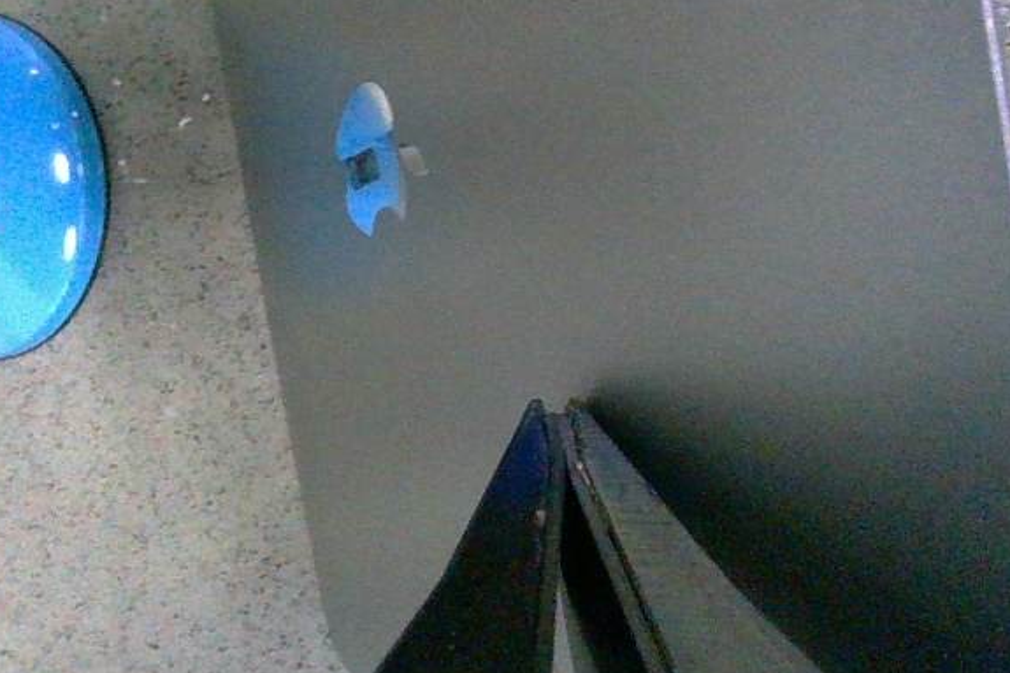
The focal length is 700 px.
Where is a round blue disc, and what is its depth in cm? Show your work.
Position in the image: (0, 188)
Edge pixels: (14, 21), (14, 355)
Apparent span = 355 - 21 = 334 px
Actual span ≈ 12.6 cm
Depth = focal length * actual span / apparent span = 700 * 12.6 / 334 = 26.4 cm
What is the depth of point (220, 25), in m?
0.24
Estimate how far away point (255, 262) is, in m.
0.24
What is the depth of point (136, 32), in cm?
25.2
